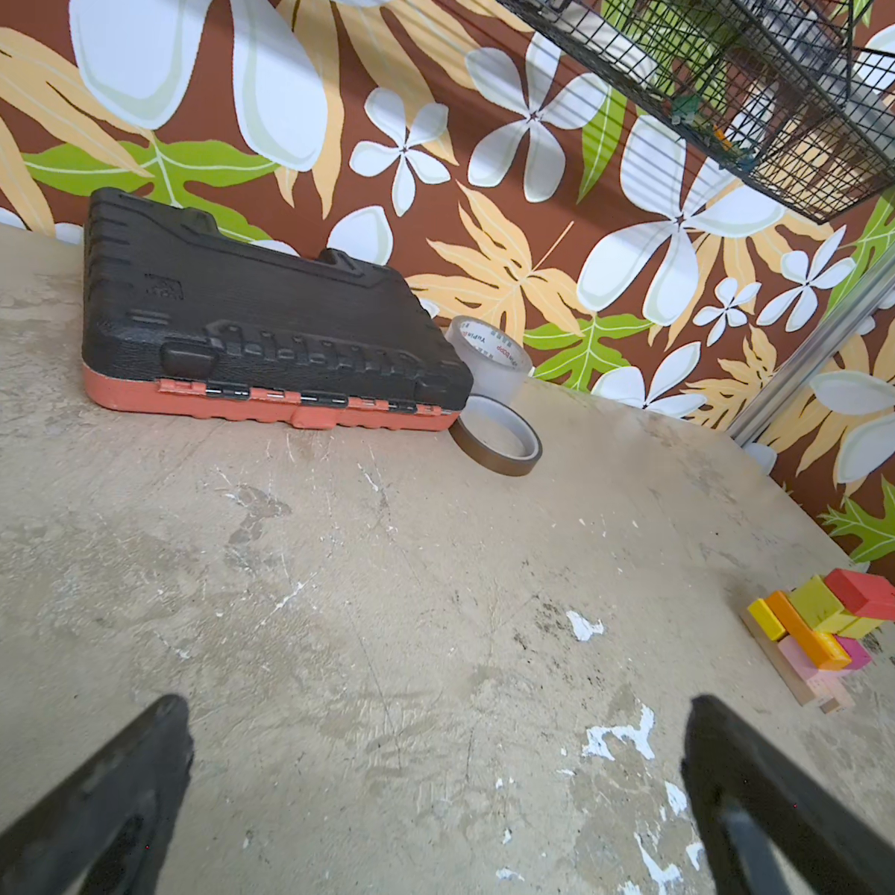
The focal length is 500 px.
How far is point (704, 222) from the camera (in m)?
0.605
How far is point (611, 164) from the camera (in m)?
0.529
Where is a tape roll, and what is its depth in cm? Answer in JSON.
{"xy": [487, 442], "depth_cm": 45.5}
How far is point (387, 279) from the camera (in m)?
0.484
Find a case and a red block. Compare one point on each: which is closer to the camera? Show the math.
Case: at (233, 330), depth ≈ 30.4 cm
Red block: at (870, 598), depth ≈ 35.7 cm
Compare the depths: 30.4 < 35.7
Closer to the camera: case
